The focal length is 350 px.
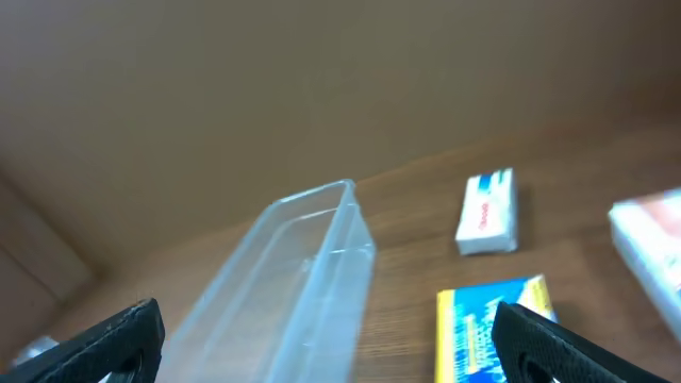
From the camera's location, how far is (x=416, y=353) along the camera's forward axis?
0.294 m

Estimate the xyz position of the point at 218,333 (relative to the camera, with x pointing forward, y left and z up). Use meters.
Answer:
(0.341, 0.118, -0.142)

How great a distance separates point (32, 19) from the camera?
0.611 metres

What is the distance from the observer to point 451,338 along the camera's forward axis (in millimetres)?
262

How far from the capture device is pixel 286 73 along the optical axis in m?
0.577

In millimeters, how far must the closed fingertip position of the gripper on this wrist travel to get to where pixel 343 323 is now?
244

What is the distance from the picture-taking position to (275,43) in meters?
0.555

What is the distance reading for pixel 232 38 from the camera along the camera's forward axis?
564mm

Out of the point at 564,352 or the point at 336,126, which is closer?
the point at 564,352

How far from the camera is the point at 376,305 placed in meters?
0.365

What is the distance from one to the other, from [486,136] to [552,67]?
0.133 meters

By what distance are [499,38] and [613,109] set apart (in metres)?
0.184

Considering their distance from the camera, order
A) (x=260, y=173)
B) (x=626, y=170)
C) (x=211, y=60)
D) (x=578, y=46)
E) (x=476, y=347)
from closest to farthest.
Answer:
(x=476, y=347) → (x=626, y=170) → (x=578, y=46) → (x=211, y=60) → (x=260, y=173)

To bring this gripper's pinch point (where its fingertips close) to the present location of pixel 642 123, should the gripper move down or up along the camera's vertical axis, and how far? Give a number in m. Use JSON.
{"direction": "up", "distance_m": 0.116}

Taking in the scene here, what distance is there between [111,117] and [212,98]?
0.234m

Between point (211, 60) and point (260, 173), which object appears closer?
point (211, 60)

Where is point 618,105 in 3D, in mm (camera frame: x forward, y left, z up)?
(475, -391, 117)

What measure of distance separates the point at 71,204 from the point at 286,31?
0.697m

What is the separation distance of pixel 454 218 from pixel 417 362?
7.63 inches

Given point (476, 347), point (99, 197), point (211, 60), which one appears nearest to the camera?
point (476, 347)

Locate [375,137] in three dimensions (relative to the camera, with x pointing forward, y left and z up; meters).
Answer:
(0.607, -0.066, 0.092)

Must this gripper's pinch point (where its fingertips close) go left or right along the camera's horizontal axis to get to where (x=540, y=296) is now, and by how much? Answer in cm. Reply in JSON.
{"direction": "right", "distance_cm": 15.5}

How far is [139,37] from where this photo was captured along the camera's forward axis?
1.941 feet

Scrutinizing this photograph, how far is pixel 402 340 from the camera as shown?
31.2 cm

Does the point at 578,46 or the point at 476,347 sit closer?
the point at 476,347

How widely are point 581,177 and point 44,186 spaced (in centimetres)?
107.0

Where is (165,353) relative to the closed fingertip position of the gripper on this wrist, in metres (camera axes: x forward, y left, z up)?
(0.194, 0.145, -0.103)
